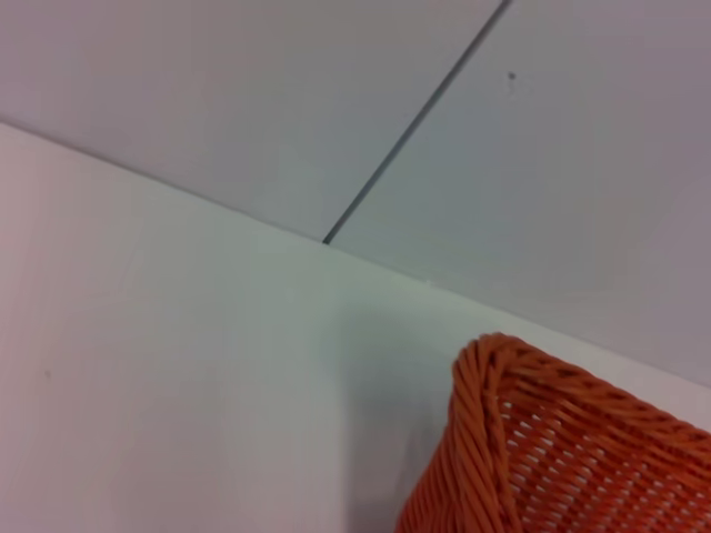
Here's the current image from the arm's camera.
### Pixel <489, 50> is it farther from camera than pixel <36, 368>? Reply YES or NO.
YES

### What distance separates pixel <261, 120> from the camera? Tell me briefly.
The distance from the camera to pixel <261, 120> is 32.2 centimeters.

### Measure the straight-line distance from pixel <349, 154> to pixel <489, 50>. Tell me briefly.
The direct distance between pixel <349, 154> and pixel <489, 50> works out to 8.2 centimeters.

### Determine the distance from pixel <691, 453> to pixel <624, 64>. Tell me briefly.
The real-world distance between pixel <691, 453> and pixel <624, 64> is approximately 17.5 centimeters.

### Quick one: depth of pixel <477, 42>? Tell me briefly.
From the viewpoint of this photo, pixel <477, 42> is 30.1 centimeters away.

### Is the distance from the camera to pixel <691, 453> smaller than the distance from the camera to pixel <349, 154>? Reply YES or NO.
YES

### please estimate depth for pixel <624, 64>
Tell me briefly.
The distance between the lens and pixel <624, 64> is 31.4 centimeters.

### Estimate, in the real 3D scene, the distance from pixel <477, 42> to pixel <261, 120>. Tell me briefly.
From pixel <477, 42> to pixel <261, 120> it is 10.5 centimeters.

